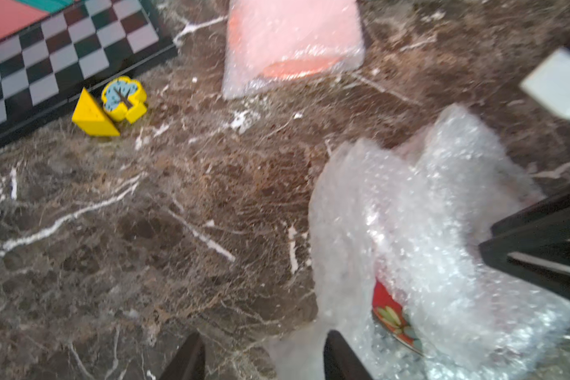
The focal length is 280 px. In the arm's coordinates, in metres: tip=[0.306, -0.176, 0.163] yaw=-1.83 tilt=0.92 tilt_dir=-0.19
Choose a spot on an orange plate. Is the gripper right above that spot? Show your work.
Orange plate: at (293, 25)
Going straight down, the gripper lands at: (279, 337)
Error right in the image ≈ 0.025 m
Error up in the image ≈ 0.281 m
Image right, in the arm's axes = (cos(yaw), sin(yaw)) = (cos(-1.83), sin(-1.83)) = (-0.256, -0.967)
Image up, in the arm's axes = (-sin(yaw), cos(yaw)) = (0.967, -0.256)
Move = error right × image right + error up × image up = 0.025 × (-0.256, -0.967) + 0.281 × (0.967, -0.256) = (0.265, -0.096) m
Target = tip + move = (0.306, -0.176) + (0.265, -0.096) = (0.571, -0.272) m
Distance to move = √(0.265² + (-0.096)²) = 0.282 m
Lined up (within 0.02 m)? 0.282 ≥ 0.02, so no
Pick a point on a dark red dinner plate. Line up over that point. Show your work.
Dark red dinner plate: at (393, 317)
Going straight down, the gripper lands at: (279, 337)
Error right in the image ≈ 0.084 m
Error up in the image ≈ 0.013 m
Image right, in the arm's axes = (cos(yaw), sin(yaw)) = (cos(-1.83), sin(-1.83)) = (-0.256, -0.967)
Image up, in the arm's axes = (-sin(yaw), cos(yaw)) = (0.967, -0.256)
Move = error right × image right + error up × image up = 0.084 × (-0.256, -0.967) + 0.013 × (0.967, -0.256) = (-0.009, -0.085) m
Target = tip + move = (0.306, -0.176) + (-0.009, -0.085) = (0.297, -0.261) m
Distance to move = √((-0.009)² + (-0.085)²) = 0.085 m
Lined up before the move (within 0.02 m)? 0.085 ≥ 0.02, so no
